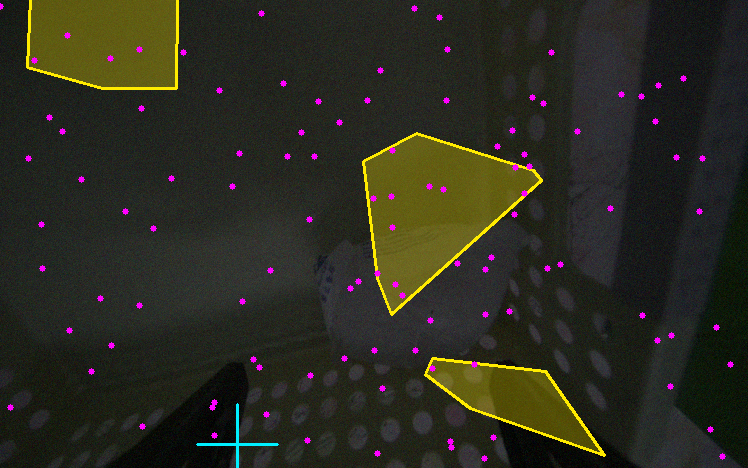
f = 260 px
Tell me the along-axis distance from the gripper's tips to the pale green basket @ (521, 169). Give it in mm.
45 mm

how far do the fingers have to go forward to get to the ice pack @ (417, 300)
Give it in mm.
29 mm

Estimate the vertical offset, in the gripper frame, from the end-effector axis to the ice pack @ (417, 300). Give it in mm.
8 mm up

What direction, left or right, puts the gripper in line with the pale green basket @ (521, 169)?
right

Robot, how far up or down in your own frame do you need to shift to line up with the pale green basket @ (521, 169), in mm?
59 mm up

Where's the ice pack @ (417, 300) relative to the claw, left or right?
right

